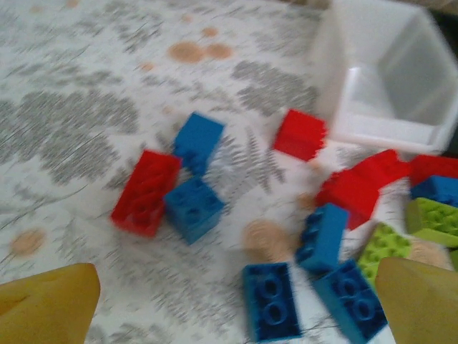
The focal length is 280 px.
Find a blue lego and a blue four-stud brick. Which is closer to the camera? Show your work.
Blue lego: at (317, 256), depth ≈ 19.7 cm
Blue four-stud brick: at (197, 139), depth ≈ 23.0 cm
Comparison: 19.7 < 23.0
Answer: blue lego
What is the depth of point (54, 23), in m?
0.32
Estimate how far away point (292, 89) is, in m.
0.33
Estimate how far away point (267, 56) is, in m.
0.35
